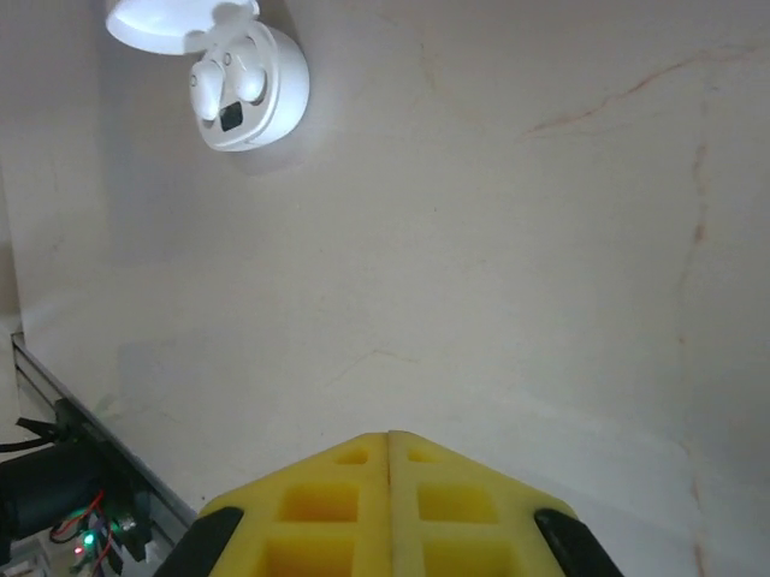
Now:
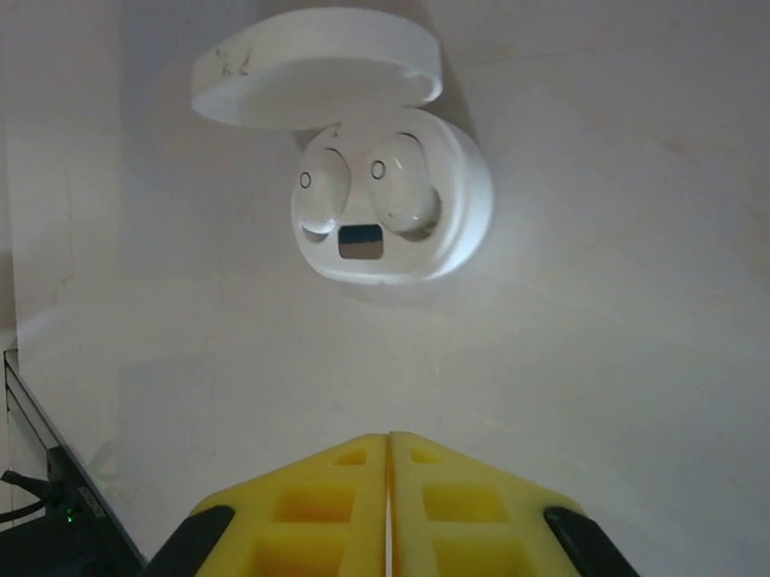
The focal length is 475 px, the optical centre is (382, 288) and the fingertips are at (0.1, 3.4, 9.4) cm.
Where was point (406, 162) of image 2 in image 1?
[246, 55]
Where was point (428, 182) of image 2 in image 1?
[260, 65]
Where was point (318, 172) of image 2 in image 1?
[200, 73]
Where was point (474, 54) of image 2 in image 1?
out of view
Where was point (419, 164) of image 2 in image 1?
[254, 55]
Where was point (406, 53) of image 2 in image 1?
out of view
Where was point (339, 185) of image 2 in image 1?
[216, 81]
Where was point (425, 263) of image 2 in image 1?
[263, 118]
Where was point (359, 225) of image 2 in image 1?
[229, 105]
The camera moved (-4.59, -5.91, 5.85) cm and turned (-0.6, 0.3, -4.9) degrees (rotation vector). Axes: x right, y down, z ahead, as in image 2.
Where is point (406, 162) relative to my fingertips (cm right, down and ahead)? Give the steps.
In image 1: (246, 55)
Lens distortion: small
Corrected for the turn = (246, 55) rotated by (0.6, -0.3, 4.9) degrees = (263, 37)
Disparity in x = 263 − 406 = -143 px
Pixels from centre = 263 − 382 = -119 px
Depth = (focal length × move right − pixels from centre × move ahead) / disparity = (475 × (-4.59) − (-119) × 5.85) / (-143) = (-2180.25 − (-696.15)) / (-143) = -1484.1 / (-143) = 10.4 cm
Right of the camera = (x − centre x) × depth / focal length = (406 − 382) × 10.4 / 475 = 0.5 cm
Down from the camera = (y − centre y) × depth / focal length = (162 − 288) × 10.4 / 475 = -2.8 cm
Offset = (right, down, depth) − fingertips = (0.5, -2.8, 10.4) − (0.1, 3.4, 9.4) = (0.4, -6.2, 1.0) cm
Between the fingers? no
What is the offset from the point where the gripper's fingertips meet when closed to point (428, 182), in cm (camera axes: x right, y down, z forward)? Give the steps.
In image 1: (260, 65)
Lens distortion: small
Corrected for the turn = (260, 65) rotated by (0.6, -0.3, 4.9) degrees = (277, 49)
Disparity in x = 277 − 428 = -151 px
Pixels from centre = 277 − 382 = -105 px
Depth = (focal length × move right − pixels from centre × move ahead) / disparity = (475 × (-4.59) − (-105) × 5.85) / (-151) = (-2180.25 − (-614.25)) / (-151) = -1566 / (-151) = 10.4 cm
Right of the camera = (x − centre x) × depth / focal length = (428 − 382) × 10.4 / 475 = 1.0 cm
Down from the camera = (y − centre y) × depth / focal length = (182 − 288) × 10.4 / 475 = -2.3 cm
Offset = (right, down, depth) − fingertips = (1.0, -2.3, 10.4) − (0.1, 3.4, 9.4) = (0.9, -5.7, 1.0) cm
Between the fingers? no
